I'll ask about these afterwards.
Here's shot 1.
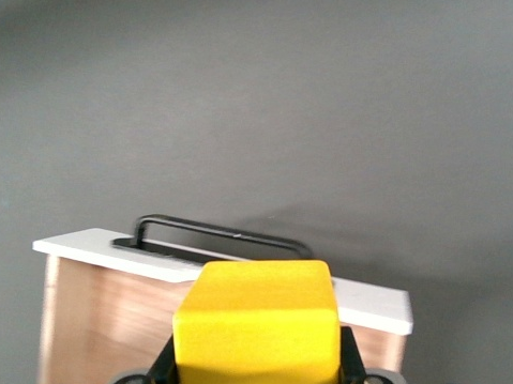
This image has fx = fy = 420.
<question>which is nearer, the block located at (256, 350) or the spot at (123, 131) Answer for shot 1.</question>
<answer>the block located at (256, 350)</answer>
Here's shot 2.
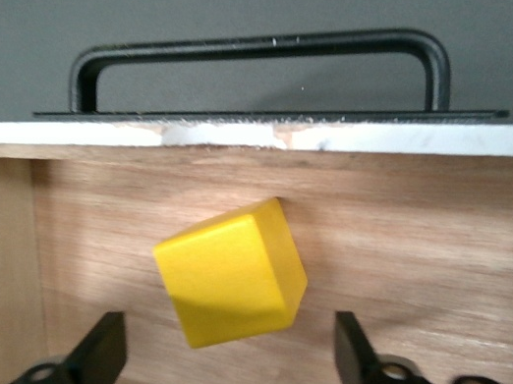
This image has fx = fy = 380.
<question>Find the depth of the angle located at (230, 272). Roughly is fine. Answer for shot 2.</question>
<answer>about 15 cm</answer>
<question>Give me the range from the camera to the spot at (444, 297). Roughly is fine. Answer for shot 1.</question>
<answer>about 45 cm</answer>
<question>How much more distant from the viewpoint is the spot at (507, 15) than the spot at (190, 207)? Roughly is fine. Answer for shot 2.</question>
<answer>about 5 cm</answer>
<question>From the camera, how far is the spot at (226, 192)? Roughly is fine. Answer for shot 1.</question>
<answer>about 51 cm</answer>
